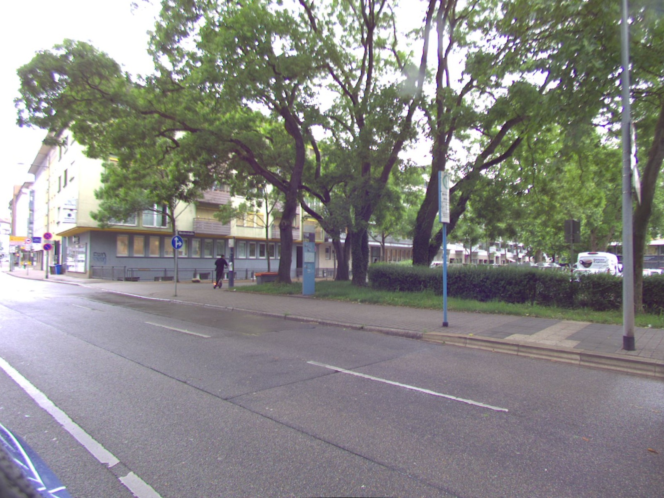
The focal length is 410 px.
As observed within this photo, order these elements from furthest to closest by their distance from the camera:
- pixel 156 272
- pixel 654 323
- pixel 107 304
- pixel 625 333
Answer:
pixel 156 272 > pixel 107 304 > pixel 654 323 > pixel 625 333

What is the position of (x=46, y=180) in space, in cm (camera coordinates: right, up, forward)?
(-3783, 884, 5685)

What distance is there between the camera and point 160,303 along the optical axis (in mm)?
15965

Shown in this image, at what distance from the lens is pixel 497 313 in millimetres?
10900

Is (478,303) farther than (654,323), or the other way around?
(478,303)

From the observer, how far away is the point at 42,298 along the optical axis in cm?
1756

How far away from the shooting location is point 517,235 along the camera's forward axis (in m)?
21.2

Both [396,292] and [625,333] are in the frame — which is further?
[396,292]

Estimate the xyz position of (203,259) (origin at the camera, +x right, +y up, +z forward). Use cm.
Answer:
(-1216, -96, 4012)

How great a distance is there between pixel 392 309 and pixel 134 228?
28244 millimetres

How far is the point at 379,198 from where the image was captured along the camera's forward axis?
59.2ft

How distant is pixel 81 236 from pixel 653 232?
211ft

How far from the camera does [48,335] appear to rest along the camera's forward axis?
332 inches

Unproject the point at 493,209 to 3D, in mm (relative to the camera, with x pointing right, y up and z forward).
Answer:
(8019, 1906, 20211)

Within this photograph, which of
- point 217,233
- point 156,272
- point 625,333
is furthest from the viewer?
point 217,233

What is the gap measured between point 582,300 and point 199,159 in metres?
20.4

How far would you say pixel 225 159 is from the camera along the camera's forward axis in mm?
22604

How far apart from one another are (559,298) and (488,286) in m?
2.17

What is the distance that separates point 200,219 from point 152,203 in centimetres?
912

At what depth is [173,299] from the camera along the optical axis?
57.1 ft

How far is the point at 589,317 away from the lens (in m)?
9.69

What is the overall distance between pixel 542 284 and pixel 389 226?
69.3 ft

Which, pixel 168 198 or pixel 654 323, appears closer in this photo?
pixel 654 323
